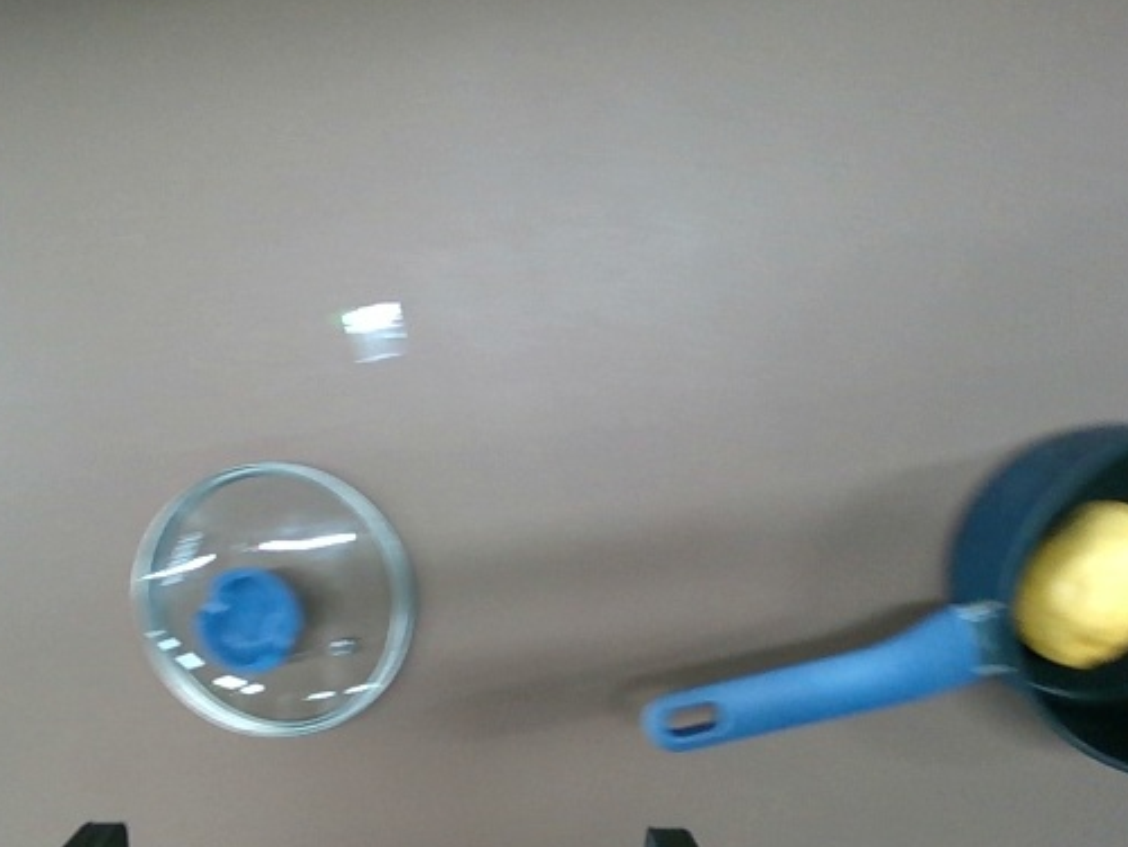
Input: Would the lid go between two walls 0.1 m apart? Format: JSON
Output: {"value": false}
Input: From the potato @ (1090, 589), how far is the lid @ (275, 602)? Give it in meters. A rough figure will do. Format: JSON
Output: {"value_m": 0.42}
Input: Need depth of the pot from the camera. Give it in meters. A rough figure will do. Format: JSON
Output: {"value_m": 0.44}
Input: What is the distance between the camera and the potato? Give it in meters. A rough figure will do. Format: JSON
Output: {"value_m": 0.43}
